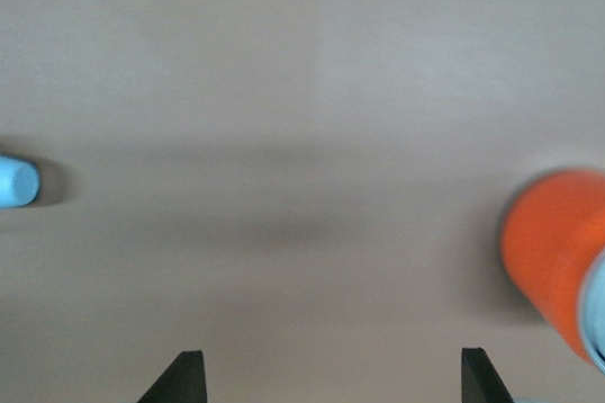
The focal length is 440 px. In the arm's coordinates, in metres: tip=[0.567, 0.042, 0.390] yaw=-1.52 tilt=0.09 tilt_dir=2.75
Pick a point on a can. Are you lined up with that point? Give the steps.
Can: at (602, 275)
Where the gripper would land: (363, 180)
Error right in the picture ≈ 0.208 m
Error up in the picture ≈ -0.051 m
Picture right, in the arm's axes = (cos(yaw), sin(yaw)) = (cos(-1.52), sin(-1.52)) = (0.051, -0.999)
Picture up, in the arm's axes = (-sin(yaw), cos(yaw)) = (0.999, 0.051)
Move = error right · picture right + error up · picture up = 0.208 · (0.051, -0.999) + (-0.051) · (0.999, 0.051) = (-0.040, -0.210) m
Target = tip + move = (0.567, 0.042) + (-0.040, -0.210) = (0.527, -0.168) m
Length of the move = √((-0.040)² + (-0.210)²) = 0.214 m
Lined up (within 0.02 m)? 0.214 ≥ 0.02, so no
